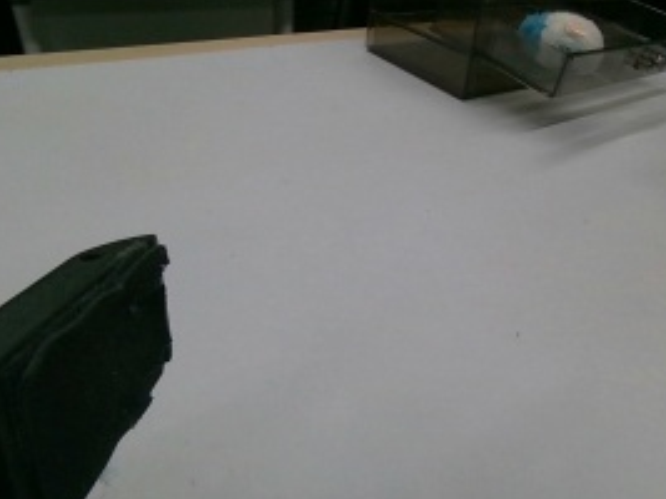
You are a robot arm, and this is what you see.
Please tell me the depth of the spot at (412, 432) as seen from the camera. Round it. about 17 cm
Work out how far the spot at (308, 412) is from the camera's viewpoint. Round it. about 18 cm
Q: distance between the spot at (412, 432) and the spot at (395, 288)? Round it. about 7 cm
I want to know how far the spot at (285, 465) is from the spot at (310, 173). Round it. about 18 cm
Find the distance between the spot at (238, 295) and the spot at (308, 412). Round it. about 6 cm
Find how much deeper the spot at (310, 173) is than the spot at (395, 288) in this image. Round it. about 8 cm
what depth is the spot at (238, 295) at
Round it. about 22 cm
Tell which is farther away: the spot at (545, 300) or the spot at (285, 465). the spot at (545, 300)
